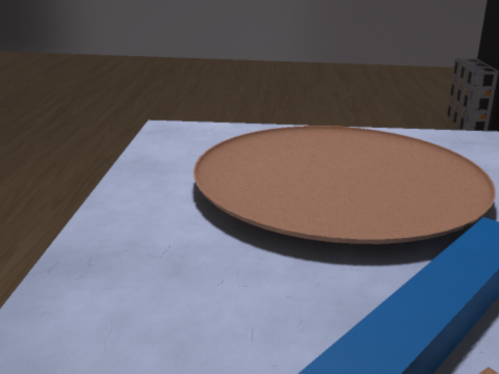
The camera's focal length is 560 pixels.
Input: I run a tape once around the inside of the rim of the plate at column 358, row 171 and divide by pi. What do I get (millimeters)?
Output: 236
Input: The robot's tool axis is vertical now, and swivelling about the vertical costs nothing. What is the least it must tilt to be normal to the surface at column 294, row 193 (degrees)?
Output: 0
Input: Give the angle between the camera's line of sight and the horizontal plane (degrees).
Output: 23
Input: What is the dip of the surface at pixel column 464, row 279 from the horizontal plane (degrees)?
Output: 0
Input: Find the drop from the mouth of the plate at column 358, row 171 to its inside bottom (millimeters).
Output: 13
